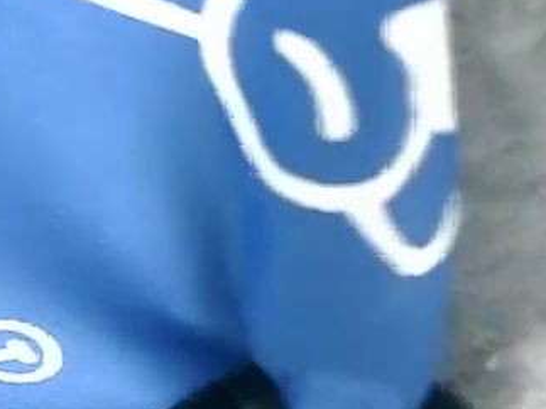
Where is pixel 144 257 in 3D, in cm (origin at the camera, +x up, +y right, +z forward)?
(-0.7, -1.7, 10.6)

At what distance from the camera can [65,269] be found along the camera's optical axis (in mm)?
109

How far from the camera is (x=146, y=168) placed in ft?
0.321

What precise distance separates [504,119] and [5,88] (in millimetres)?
60

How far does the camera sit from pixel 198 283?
108mm

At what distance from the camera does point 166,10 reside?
8.6 centimetres

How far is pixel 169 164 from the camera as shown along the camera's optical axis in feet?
0.319

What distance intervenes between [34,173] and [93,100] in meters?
0.014

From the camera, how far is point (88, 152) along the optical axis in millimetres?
98

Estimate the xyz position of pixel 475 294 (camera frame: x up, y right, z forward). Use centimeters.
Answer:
(-1.3, 2.9, 10.6)

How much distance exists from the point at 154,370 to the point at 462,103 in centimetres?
6.2

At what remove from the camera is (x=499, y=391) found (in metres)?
0.114

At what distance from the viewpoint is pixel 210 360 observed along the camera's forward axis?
0.117 meters

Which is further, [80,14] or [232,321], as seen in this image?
[232,321]

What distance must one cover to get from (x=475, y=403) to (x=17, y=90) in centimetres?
7.8

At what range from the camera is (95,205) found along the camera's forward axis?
0.102 m

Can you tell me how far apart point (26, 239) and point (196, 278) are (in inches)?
0.90

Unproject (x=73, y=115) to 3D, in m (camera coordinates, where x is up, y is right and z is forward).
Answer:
(0.010, -0.024, 0.095)

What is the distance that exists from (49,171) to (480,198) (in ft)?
0.181
